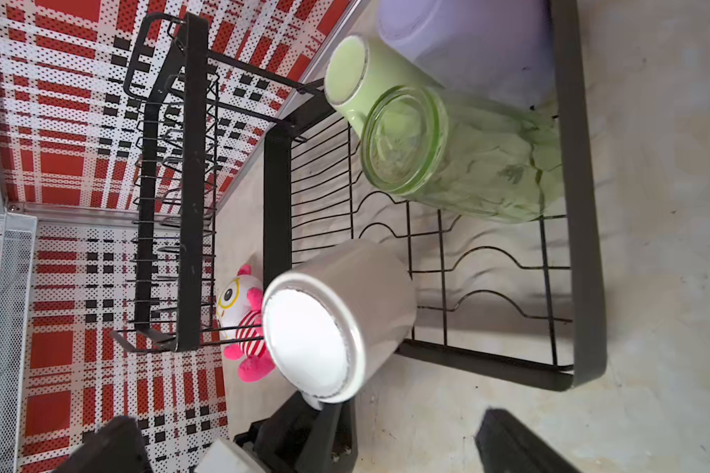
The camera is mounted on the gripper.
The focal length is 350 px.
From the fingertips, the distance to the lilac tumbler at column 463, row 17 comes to 0.238 metres.
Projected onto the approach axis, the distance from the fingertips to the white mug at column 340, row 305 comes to 0.111 metres.
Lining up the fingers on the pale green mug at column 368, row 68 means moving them 0.049 metres to the right and 0.077 metres up.
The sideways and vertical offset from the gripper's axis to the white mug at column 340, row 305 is 0.019 metres to the right and 0.038 metres down.
